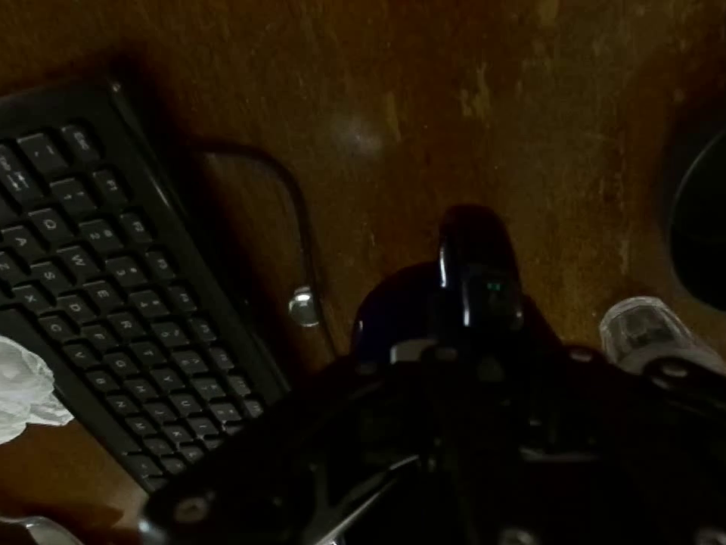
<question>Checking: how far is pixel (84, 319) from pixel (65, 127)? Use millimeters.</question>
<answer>Straight line: 100 millimeters.</answer>
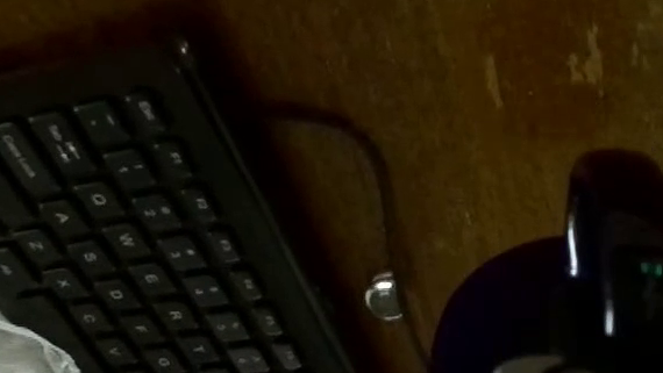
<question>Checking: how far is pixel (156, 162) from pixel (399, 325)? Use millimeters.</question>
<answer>Straight line: 124 millimeters.</answer>
